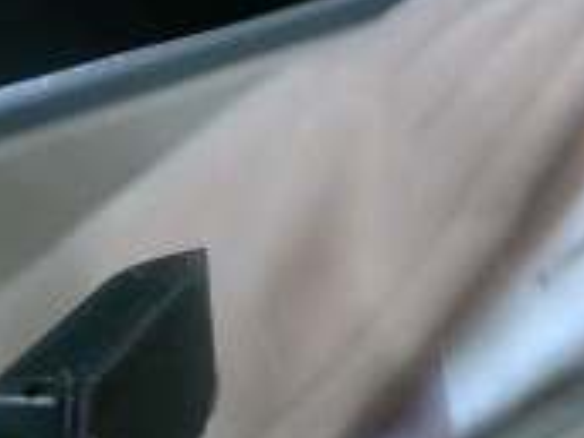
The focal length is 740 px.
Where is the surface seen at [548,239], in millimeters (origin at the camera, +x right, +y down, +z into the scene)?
(69, 5, 191)

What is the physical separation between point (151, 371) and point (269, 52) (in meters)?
0.192

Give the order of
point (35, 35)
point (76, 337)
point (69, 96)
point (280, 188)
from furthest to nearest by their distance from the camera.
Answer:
point (35, 35), point (69, 96), point (280, 188), point (76, 337)

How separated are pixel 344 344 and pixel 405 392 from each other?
19 mm

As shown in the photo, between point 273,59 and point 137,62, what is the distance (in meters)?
0.043

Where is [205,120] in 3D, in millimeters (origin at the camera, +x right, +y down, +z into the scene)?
(-28, -33, 262)

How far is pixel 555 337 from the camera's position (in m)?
0.181

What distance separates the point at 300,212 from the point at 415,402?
0.188 feet

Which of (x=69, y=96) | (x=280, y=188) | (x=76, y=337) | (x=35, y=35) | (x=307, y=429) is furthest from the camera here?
(x=35, y=35)

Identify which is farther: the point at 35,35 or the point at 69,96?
the point at 35,35

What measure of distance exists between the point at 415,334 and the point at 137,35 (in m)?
1.062

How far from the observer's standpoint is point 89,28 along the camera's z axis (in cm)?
114.0

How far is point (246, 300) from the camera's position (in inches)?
7.45

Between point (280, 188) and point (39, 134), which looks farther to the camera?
point (39, 134)

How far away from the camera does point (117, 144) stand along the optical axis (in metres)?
0.260

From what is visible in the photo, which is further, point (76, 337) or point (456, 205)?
point (456, 205)

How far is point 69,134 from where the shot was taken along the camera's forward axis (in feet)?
0.834

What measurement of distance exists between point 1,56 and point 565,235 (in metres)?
1.097

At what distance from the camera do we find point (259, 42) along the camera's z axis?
254mm

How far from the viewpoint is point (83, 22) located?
1129 mm

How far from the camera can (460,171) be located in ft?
0.619

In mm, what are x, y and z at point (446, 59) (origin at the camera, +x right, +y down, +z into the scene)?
(44, -45, 207)

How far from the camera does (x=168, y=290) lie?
0.083 meters
